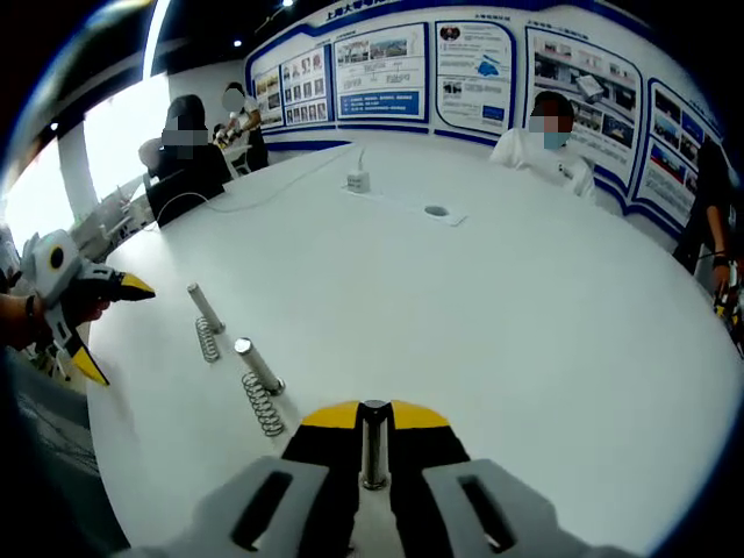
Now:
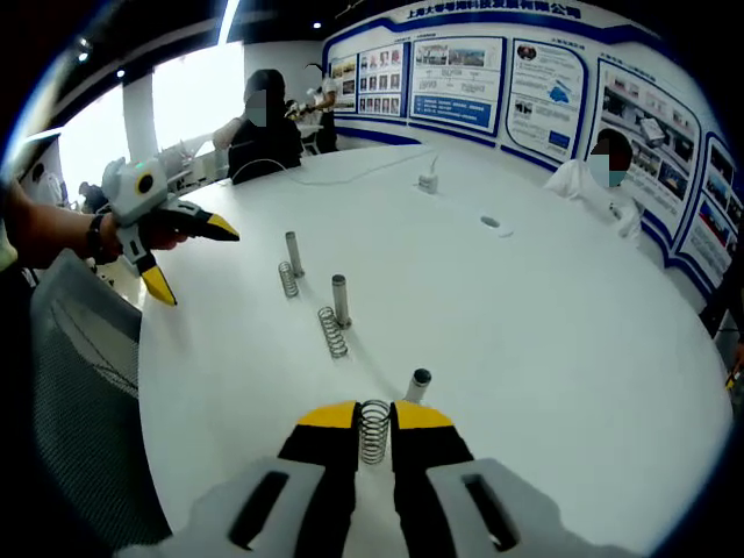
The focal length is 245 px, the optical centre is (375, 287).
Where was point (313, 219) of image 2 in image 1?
[233, 252]
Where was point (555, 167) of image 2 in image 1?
[494, 141]
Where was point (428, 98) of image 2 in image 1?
[354, 96]
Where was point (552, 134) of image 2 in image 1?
[486, 108]
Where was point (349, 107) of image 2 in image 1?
[276, 121]
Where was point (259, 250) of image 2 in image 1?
[179, 302]
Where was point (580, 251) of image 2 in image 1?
[542, 222]
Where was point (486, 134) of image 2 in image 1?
[417, 121]
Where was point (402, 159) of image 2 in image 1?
[326, 162]
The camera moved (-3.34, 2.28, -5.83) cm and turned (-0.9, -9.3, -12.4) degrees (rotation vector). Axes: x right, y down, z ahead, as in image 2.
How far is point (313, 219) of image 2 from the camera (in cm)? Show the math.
Match in image 1: (233, 252)
Lens distortion: too large to triangulate
Depth by eye ≈ 40.4 cm
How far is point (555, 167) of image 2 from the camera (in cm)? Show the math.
Match in image 1: (494, 141)
Lens distortion: too large to triangulate
Depth by eye ≈ 142.0 cm
